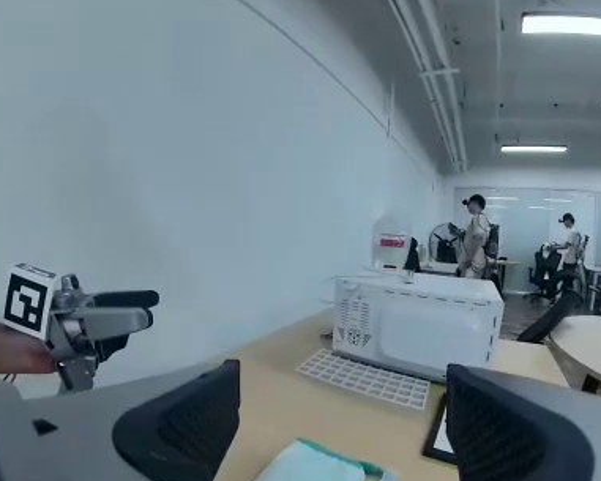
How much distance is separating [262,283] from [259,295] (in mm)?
56

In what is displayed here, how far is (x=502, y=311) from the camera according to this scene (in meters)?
0.411

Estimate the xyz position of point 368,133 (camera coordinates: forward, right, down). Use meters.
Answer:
(1.767, 0.525, -0.868)

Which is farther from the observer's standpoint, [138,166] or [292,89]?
[292,89]

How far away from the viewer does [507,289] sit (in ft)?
12.917

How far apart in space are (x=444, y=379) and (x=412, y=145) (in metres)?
3.010

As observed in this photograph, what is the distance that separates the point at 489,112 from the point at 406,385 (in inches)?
208.28

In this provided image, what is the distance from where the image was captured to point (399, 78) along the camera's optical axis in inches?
93.51

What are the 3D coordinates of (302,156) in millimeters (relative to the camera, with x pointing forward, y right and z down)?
(1189, 2, -428)

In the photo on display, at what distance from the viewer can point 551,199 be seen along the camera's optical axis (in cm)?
328.2

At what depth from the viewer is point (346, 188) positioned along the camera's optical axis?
1.542 metres

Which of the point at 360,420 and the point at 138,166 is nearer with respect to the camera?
the point at 360,420

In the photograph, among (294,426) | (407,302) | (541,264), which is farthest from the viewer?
(541,264)

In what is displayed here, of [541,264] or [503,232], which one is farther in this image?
[503,232]

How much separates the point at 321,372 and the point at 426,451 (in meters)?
0.354

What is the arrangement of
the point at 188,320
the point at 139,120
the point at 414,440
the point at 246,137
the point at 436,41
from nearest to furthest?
1. the point at 414,440
2. the point at 139,120
3. the point at 188,320
4. the point at 246,137
5. the point at 436,41

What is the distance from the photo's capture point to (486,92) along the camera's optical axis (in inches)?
115.34

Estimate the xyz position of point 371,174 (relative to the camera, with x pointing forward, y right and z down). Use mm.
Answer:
(1843, 569, -546)

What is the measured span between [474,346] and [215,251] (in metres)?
0.849

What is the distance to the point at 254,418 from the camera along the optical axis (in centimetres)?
43.7

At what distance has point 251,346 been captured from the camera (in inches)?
31.12

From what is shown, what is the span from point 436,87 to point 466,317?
260.2cm

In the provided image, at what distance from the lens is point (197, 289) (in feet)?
2.629
